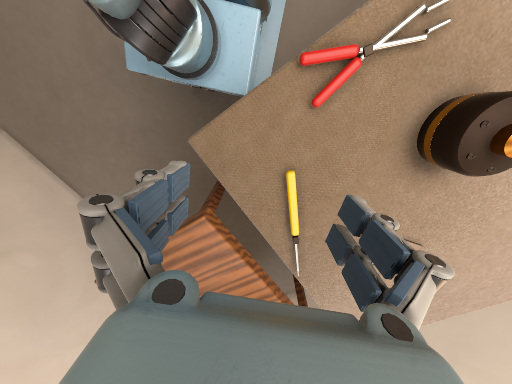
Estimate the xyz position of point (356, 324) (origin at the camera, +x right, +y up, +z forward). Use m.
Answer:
(0.029, -0.038, 0.052)

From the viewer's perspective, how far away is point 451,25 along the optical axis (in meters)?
0.419

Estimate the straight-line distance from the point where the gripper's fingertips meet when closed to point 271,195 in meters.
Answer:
0.469

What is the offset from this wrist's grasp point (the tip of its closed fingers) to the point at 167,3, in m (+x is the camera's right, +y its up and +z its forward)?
(-0.162, 0.343, 0.174)

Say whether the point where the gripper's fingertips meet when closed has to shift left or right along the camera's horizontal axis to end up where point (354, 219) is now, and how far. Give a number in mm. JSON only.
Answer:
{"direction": "right", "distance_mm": 61}

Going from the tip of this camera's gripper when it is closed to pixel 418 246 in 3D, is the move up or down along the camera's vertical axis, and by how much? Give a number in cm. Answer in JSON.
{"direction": "down", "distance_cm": 18.9}

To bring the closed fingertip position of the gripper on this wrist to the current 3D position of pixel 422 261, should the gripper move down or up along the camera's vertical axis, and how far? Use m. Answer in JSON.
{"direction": "down", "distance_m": 0.020}

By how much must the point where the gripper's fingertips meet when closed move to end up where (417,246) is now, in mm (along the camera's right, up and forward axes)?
(587, -189, 524)

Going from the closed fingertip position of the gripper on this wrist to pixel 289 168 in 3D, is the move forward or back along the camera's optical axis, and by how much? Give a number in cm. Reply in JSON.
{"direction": "forward", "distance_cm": 42.5}

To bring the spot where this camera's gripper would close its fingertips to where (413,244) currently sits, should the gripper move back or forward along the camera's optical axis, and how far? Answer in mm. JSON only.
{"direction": "forward", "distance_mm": 521}

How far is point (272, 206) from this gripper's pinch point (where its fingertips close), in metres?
0.489

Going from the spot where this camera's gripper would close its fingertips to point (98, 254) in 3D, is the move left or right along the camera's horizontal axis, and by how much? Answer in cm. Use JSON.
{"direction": "left", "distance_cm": 7.8}

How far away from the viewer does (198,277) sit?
792mm

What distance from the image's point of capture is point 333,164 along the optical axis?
564 mm

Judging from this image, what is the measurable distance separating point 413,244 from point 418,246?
2.3 centimetres

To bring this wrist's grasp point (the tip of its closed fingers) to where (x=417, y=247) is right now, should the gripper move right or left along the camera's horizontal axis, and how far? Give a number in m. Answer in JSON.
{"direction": "right", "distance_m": 0.588}

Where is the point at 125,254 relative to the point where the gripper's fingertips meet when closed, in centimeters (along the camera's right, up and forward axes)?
(-4.8, -0.9, -8.9)

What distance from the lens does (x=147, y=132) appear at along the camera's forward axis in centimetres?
126.1
